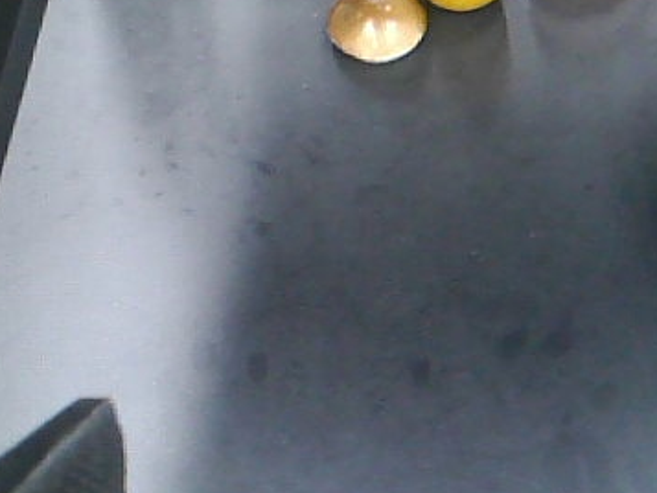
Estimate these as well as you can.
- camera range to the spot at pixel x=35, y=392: 52.2 cm
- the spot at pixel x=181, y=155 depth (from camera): 60.5 cm
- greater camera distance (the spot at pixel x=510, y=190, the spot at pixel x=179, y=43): the spot at pixel x=179, y=43
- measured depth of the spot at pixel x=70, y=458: 10.7 cm
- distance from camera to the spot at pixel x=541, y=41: 62.0 cm
